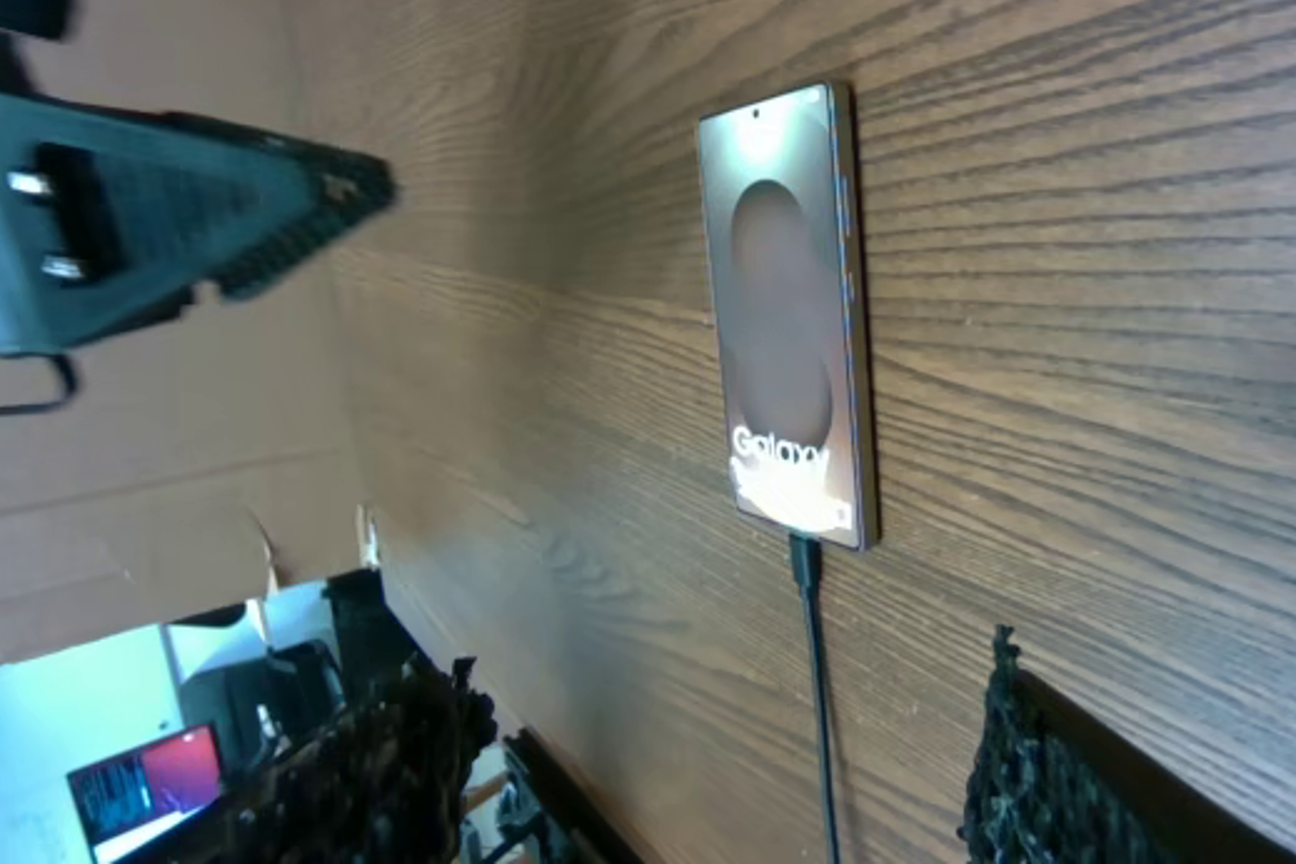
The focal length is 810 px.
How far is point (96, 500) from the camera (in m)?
0.796
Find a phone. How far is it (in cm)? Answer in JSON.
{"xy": [775, 143], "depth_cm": 28.4}
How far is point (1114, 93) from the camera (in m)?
0.201
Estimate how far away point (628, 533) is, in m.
0.446
